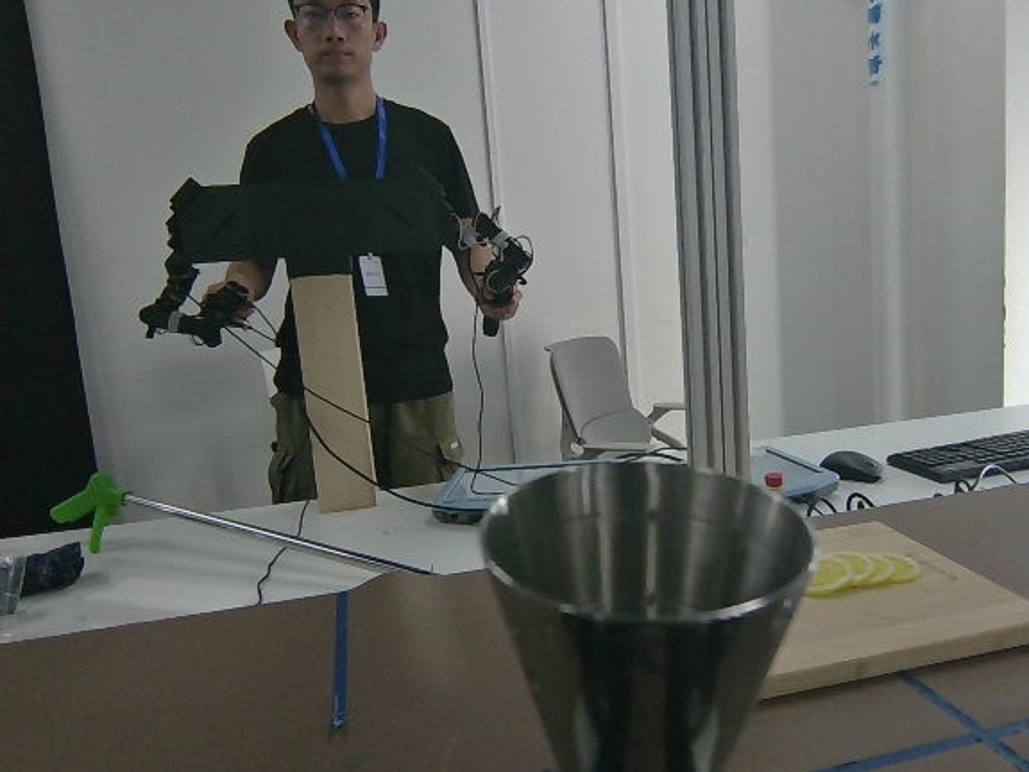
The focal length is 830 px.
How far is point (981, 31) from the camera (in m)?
2.410
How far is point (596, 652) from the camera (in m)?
0.168
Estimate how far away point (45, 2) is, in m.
2.270
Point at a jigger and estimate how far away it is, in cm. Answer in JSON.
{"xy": [621, 672], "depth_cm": 16.8}
